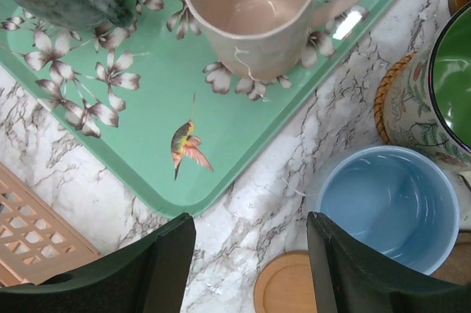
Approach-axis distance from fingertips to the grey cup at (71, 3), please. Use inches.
Approximately 7.8 in.
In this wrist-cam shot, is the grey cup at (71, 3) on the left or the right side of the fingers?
Left, as far as I can tell.
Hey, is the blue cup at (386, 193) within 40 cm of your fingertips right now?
Yep.
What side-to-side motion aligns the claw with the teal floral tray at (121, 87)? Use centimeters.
For the teal floral tray at (121, 87): 13.6 cm left.
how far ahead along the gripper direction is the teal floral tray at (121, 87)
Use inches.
7.7 in ahead.
